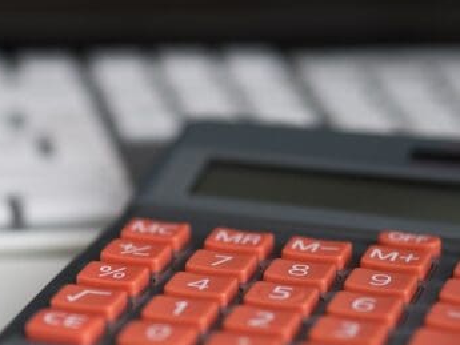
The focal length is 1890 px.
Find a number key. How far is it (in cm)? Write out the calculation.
Pixel: (263, 323)
Edges: (226, 319), (299, 325)
Span in pixels = √((299 - 226)² + (325 - 319)²) = 73 px
Real span ≈ 1.2 cm
Depth = focal length · real span / span in pixels = 1890 · 1.2 / 73 = 31.1 cm
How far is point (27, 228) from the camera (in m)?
0.36
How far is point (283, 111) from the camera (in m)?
0.42
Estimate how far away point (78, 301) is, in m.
0.30
